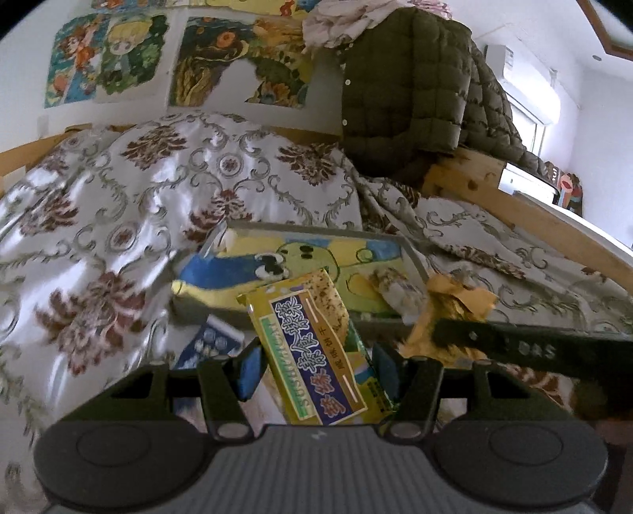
Q: what depth is the yellow cracker packet at pixel (313, 356) at
Use mm.
A: 132 millimeters
Q: Depth estimate for the small blue-and-white packet at pixel (216, 340), please. Use mm.
A: 281 millimeters
Q: Taking the shiny floral quilt at pixel (119, 221) as the reference, how far behind it is the olive puffer jacket at pixel (415, 90) in depth? Use mm.
A: 245 millimeters
Q: Camera-to-point at (544, 361) range? Use mm.
A: 105 millimeters
Q: closest to cam between the point at (400, 63) and the point at (275, 269)?
A: The point at (275, 269)
Q: Depth reading at the point at (537, 106)? Use mm.
A: 1259 millimeters
